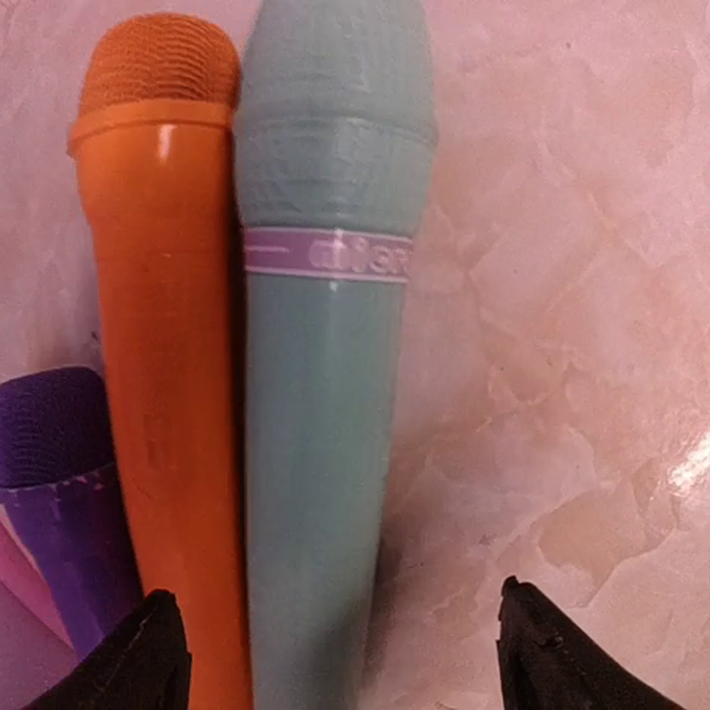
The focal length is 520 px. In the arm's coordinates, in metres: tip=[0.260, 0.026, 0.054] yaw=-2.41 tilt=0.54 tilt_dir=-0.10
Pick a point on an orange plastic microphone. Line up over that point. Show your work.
Orange plastic microphone: pixel (148, 141)
Where the gripper would land: (371, 574)
Offset right in the picture: about -0.041 m
Offset up in the picture: about 0.098 m
Picture right, in the arm's axes = (cos(yaw), sin(yaw)) = (cos(-2.41), sin(-2.41)) = (-0.744, -0.668)
Picture up, in the arm's axes = (-sin(yaw), cos(yaw)) = (0.668, -0.744)
Move = offset right * picture right + offset up * picture up = -0.041 * (-0.744, -0.668) + 0.098 * (0.668, -0.744) = (0.096, -0.046) m
Goal = tip + move = (0.260, 0.026) + (0.096, -0.046) = (0.356, -0.020) m
Length of the move = sqrt(0.096^2 + (-0.046)^2) = 0.106 m
Already lined up (within 0.02 m)? 0.106 >= 0.02, so no
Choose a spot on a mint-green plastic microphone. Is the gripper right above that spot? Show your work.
Mint-green plastic microphone: pixel (336, 129)
Where the gripper would land: (371, 574)
Offset right in the picture: about 0.001 m
Offset up in the picture: about 0.092 m
Picture right, in the arm's axes = (cos(yaw), sin(yaw)) = (cos(-2.41), sin(-2.41)) = (-0.744, -0.668)
Picture up, in the arm's axes = (-sin(yaw), cos(yaw)) = (0.668, -0.744)
Move = offset right * picture right + offset up * picture up = 0.001 * (-0.744, -0.668) + 0.092 * (0.668, -0.744) = (0.061, -0.069) m
Goal = tip + move = (0.260, 0.026) + (0.061, -0.069) = (0.321, -0.043) m
Length of the move = sqrt(0.061^2 + (-0.069)^2) = 0.092 m
Lined up (within 0.02 m)? 0.092 >= 0.02, so no
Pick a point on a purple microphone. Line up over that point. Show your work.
Purple microphone: pixel (56, 487)
Where the gripper would land: (371, 574)
Offset right in the picture: about -0.086 m
Offset up in the picture: about 0.014 m
Picture right, in the arm's axes = (cos(yaw), sin(yaw)) = (cos(-2.41), sin(-2.41)) = (-0.744, -0.668)
Picture up, in the arm's axes = (-sin(yaw), cos(yaw)) = (0.668, -0.744)
Move = offset right * picture right + offset up * picture up = -0.086 * (-0.744, -0.668) + 0.014 * (0.668, -0.744) = (0.073, 0.047) m
Goal = tip + move = (0.260, 0.026) + (0.073, 0.047) = (0.333, 0.073) m
Length of the move = sqrt(0.073^2 + 0.047^2) = 0.087 m
Already lined up (within 0.02 m)? 0.087 >= 0.02, so no
